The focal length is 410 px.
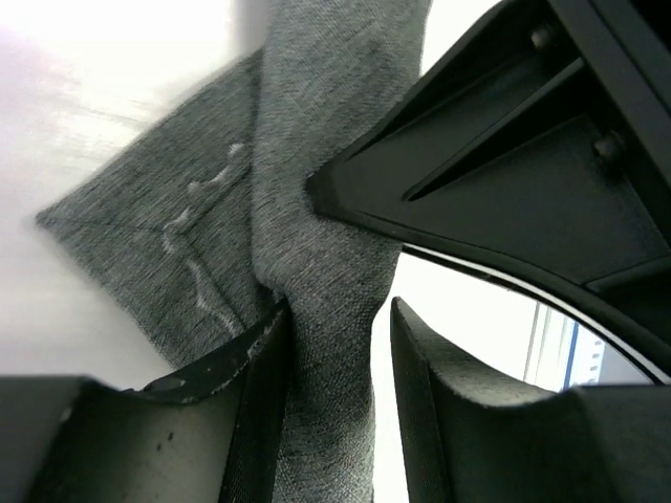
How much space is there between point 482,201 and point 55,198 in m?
0.11

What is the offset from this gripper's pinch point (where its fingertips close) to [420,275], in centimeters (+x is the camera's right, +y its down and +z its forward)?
(4.0, -0.8, 4.9)

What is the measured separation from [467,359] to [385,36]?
101mm

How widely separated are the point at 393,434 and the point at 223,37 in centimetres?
18.4

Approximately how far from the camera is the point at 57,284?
106 mm

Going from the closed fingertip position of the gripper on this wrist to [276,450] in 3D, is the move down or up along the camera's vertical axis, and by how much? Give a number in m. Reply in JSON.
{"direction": "down", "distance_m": 0.036}

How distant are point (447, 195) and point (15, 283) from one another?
0.11 m

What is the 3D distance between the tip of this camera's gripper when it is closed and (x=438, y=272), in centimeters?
7.6

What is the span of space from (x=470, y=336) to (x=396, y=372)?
124 mm

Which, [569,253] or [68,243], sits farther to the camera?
[68,243]

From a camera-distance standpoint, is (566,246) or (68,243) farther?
(68,243)

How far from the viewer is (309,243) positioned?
0.13 meters

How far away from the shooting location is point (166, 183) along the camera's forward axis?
4.62 inches

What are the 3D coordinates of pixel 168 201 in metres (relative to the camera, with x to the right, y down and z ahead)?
(-0.050, -0.015, 0.118)

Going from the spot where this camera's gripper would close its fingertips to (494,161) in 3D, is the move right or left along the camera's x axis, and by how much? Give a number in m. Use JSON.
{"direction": "right", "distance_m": 0.037}

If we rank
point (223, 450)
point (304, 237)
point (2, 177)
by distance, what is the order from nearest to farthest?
point (223, 450) → point (2, 177) → point (304, 237)

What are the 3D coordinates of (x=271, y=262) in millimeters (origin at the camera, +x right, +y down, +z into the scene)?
(-22, 3, 129)

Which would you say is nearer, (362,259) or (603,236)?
(603,236)

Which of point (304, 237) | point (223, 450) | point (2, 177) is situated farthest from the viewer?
point (304, 237)

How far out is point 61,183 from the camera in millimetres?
104

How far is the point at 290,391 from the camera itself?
0.13 meters

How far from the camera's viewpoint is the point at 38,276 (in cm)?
10.4

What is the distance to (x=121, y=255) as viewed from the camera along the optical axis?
4.45 inches

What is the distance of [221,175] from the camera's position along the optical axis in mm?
127

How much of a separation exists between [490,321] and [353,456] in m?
0.14

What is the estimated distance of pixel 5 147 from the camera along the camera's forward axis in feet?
0.32

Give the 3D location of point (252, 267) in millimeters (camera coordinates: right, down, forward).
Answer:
(-29, 5, 136)
